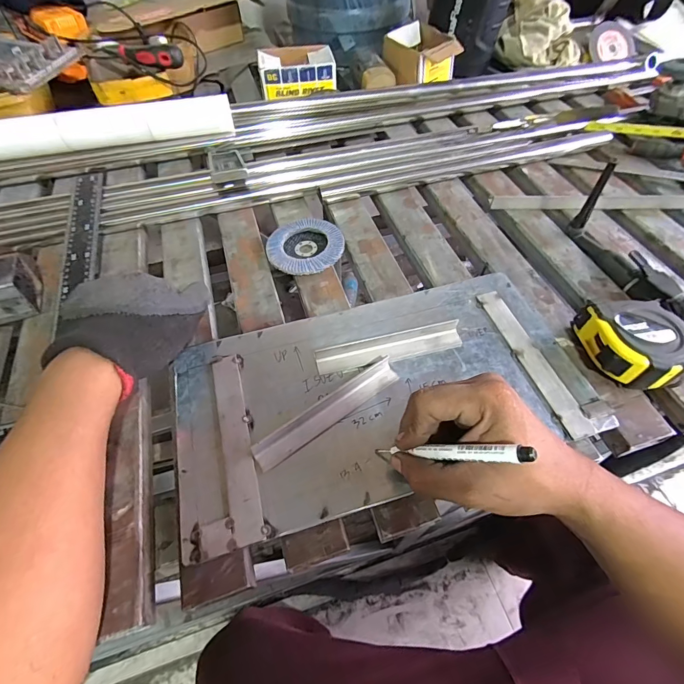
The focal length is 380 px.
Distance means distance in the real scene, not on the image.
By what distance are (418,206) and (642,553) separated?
0.442 meters

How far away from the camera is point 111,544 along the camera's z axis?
28.8 cm

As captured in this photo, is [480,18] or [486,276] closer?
[486,276]

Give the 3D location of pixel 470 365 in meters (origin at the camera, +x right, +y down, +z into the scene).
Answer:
(0.129, 0.024, 0.377)

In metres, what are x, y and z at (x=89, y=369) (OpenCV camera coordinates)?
(-0.192, 0.021, 0.287)

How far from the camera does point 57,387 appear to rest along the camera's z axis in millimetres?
271

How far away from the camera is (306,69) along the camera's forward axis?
2.077 feet

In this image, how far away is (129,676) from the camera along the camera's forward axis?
903 mm

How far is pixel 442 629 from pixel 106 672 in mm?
813

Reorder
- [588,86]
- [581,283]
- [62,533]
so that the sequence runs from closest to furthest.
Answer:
[62,533]
[581,283]
[588,86]

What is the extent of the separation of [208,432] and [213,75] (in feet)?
2.605

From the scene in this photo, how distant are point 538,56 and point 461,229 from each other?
20.49 inches

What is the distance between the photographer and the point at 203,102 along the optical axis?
0.568m

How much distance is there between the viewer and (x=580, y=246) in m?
0.476

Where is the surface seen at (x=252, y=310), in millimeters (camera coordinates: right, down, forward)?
(-101, -35, 424)

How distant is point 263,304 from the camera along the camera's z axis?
43.2cm

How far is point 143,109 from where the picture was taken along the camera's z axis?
0.542 meters

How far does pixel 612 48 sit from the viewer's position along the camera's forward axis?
2.390ft

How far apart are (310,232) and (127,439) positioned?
0.314m

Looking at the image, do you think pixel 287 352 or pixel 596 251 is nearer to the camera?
pixel 287 352

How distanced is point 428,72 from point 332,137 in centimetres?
21.8

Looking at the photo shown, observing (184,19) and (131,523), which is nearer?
(131,523)

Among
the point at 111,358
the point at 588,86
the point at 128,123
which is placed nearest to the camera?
the point at 111,358
